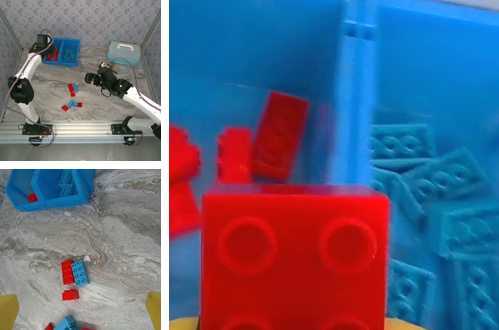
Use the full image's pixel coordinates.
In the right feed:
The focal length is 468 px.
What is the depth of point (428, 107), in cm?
37.6
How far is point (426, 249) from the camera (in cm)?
33.4
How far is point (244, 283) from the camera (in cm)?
7.5
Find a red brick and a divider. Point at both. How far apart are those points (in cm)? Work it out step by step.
Red brick: pixel (292, 314), depth ≈ 7.4 cm
Divider: pixel (352, 41), depth ≈ 28.0 cm
Offset in the image plane ≈ 10.9 cm
Depth offset = 28.0 - 7.4 = 20.6 cm
Total distance = sqrt(offset in the image plane^2 + depth offset^2) = sqrt(10.9^2 + 20.6^2) = 23.3 cm
